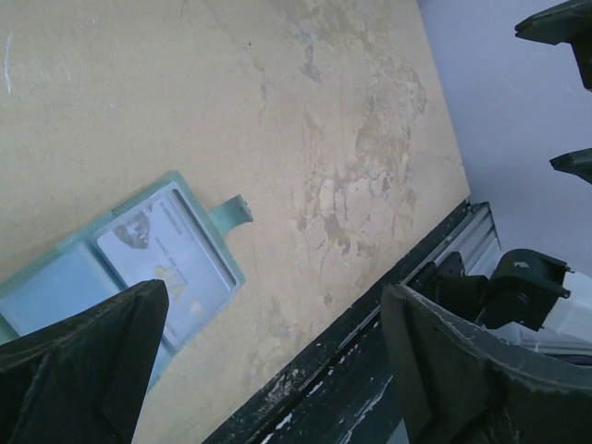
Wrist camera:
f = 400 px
Operator: Depth-wise, the spot at (x=299, y=351) or the spot at (x=75, y=211): which comes first?
Robot: the spot at (x=75, y=211)
Operator: Depth-wise, the spot at (x=445, y=24) or the spot at (x=411, y=408): which comes first?
Robot: the spot at (x=411, y=408)
Operator: Depth-wise, the spot at (x=245, y=183) or the spot at (x=365, y=232): which comes first?
Robot: the spot at (x=245, y=183)
Operator: How far does the spot at (x=411, y=408) sit from the spot at (x=75, y=211)?
Robot: ~21.9cm
Operator: need distance the spot at (x=445, y=24) to the spot at (x=245, y=183)
Robot: ~56.3cm
